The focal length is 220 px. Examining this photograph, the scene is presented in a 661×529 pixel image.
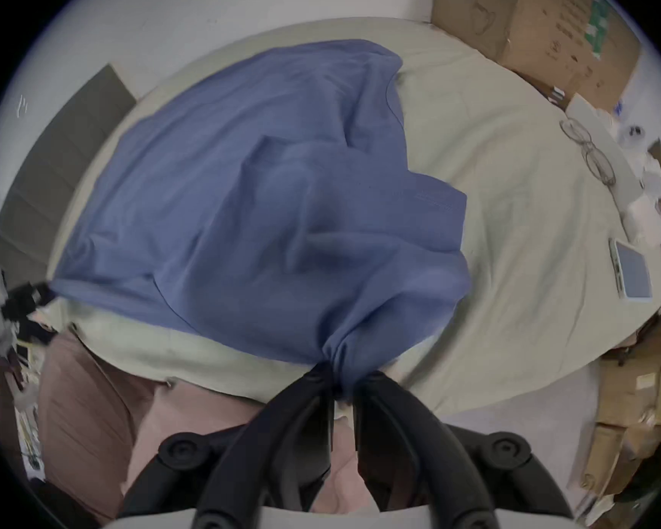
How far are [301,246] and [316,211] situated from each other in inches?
1.01

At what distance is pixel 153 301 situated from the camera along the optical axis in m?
0.15

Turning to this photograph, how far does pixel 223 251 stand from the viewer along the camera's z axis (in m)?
0.14

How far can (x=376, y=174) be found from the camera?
0.481 ft

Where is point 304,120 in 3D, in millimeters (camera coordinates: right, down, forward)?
(-24, -124, 160)

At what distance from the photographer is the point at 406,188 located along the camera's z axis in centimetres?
14.2

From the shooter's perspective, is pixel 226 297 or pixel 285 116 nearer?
pixel 226 297

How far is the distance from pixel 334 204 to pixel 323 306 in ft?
0.22

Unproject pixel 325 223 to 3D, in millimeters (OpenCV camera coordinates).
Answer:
(-4, -27, 139)

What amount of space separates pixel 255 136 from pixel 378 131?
0.10 metres

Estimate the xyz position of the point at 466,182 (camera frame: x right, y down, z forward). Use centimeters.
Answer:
(10.5, -6.6, 13.9)

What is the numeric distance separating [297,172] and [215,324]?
4.82 inches

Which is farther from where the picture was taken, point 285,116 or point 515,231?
point 285,116

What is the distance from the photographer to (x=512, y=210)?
127mm

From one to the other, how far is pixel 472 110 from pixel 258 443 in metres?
0.32

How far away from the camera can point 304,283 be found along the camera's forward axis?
13.2cm

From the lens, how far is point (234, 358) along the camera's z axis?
141 millimetres

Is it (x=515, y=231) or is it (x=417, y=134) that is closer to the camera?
(x=515, y=231)

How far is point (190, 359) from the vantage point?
14.4 centimetres

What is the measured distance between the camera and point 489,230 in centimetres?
13.1
